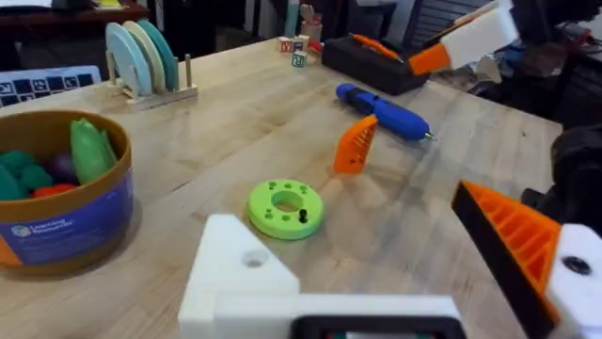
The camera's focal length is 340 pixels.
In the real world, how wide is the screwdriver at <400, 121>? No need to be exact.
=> 4 cm
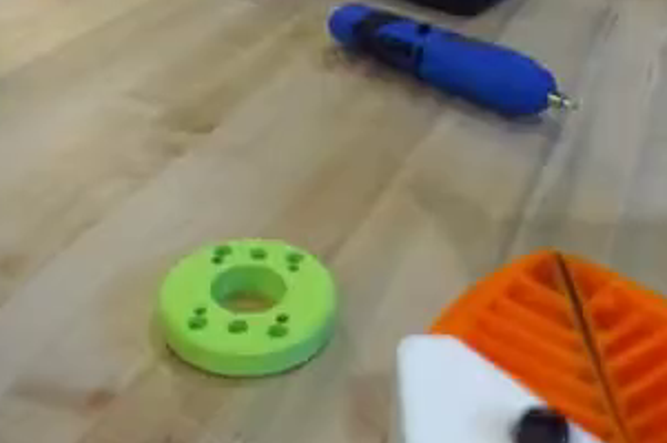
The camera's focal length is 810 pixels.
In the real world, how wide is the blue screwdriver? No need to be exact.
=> 4 cm
